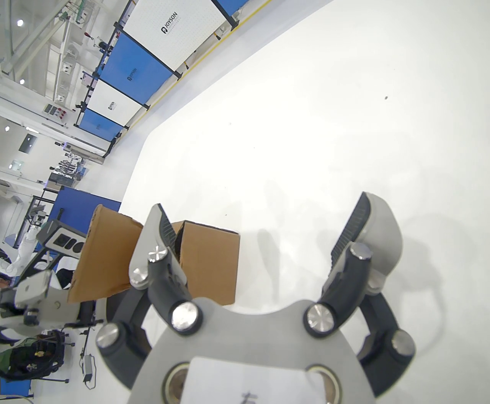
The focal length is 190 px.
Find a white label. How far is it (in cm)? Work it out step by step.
Position in the image: (249, 378)
Edges: (185, 380), (324, 380)
Apparent size = 324 - 185 = 139 px
Actual size ≈ 3.4 cm
Distance = focal length · actual size / apparent size = 190 · 3.4 / 139 = 4.6 cm
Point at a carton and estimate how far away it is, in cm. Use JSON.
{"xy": [208, 263], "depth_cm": 19.5}
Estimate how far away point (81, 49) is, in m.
3.704
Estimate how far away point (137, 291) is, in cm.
7.4
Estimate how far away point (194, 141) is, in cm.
43.5
